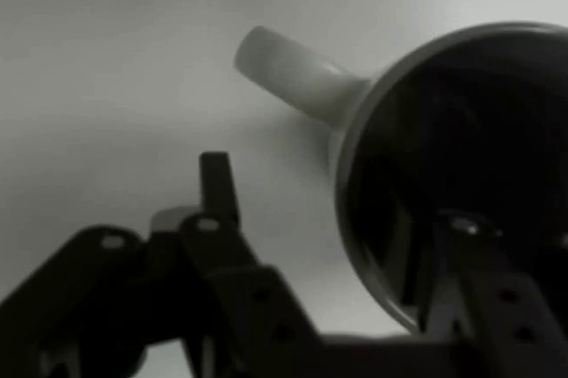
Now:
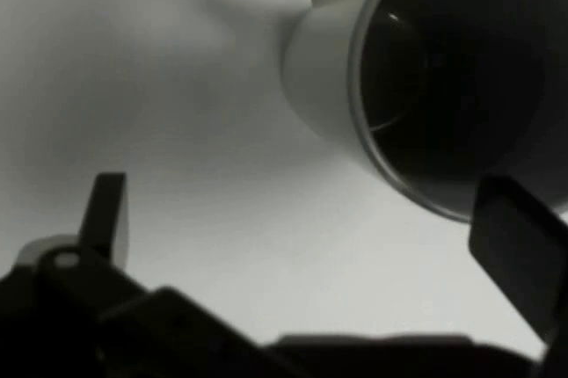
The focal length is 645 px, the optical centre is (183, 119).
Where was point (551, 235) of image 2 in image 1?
on the gripper
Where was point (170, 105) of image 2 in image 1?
out of view
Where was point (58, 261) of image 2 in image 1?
on the gripper
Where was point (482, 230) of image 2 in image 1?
on the gripper
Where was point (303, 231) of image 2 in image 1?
out of view
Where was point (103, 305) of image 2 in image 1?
on the gripper
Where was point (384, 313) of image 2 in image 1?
out of view
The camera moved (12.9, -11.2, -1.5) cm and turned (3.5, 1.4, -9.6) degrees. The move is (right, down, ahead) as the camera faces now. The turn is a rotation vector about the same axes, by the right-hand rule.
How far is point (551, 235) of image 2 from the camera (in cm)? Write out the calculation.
Match in image 1: it moves with the camera, so can't triangulate
Estimated depth ≈ 12.7 cm
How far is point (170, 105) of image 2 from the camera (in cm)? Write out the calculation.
Match in image 1: out of view, so can't triangulate
Estimated depth ≈ 28.6 cm
